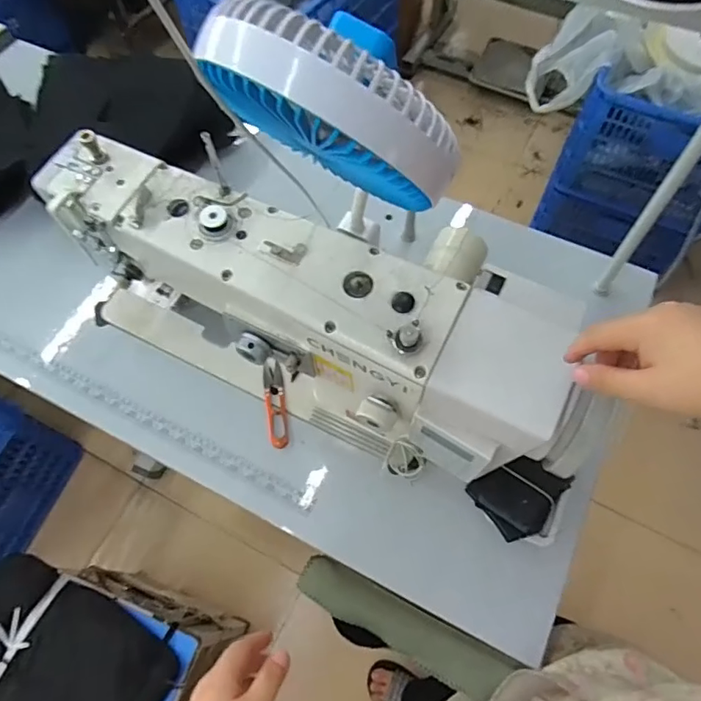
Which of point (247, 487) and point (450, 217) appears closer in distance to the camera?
point (247, 487)

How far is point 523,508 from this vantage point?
55.7 cm

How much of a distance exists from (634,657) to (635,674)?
17mm

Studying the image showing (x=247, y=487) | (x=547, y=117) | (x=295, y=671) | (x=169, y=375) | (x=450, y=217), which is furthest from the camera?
(x=547, y=117)

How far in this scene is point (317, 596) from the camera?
0.58m

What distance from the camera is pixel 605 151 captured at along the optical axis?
3.993ft

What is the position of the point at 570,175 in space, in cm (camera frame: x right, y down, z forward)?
(56.8, -45.0, 132.0)

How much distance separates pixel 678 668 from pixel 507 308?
124.2 cm

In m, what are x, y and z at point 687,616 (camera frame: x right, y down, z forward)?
(0.797, 0.630, 1.209)

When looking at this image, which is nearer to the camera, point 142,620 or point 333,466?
point 333,466

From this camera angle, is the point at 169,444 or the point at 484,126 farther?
the point at 484,126

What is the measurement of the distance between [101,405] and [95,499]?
2.627 ft

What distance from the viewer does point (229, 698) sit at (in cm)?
38.2

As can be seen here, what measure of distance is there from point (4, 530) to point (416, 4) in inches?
86.15

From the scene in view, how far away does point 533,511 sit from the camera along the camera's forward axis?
558 millimetres

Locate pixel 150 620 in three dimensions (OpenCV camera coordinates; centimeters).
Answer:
(-31.7, 42.7, 80.9)

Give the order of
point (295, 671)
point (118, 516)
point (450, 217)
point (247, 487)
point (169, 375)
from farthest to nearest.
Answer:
point (118, 516) > point (295, 671) > point (450, 217) > point (169, 375) > point (247, 487)

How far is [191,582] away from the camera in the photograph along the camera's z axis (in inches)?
52.22

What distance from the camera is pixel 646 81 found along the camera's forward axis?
3.721ft

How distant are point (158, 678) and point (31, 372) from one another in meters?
0.46

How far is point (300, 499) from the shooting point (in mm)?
602

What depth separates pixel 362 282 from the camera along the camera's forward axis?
0.46 meters

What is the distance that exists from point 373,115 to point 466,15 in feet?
7.09
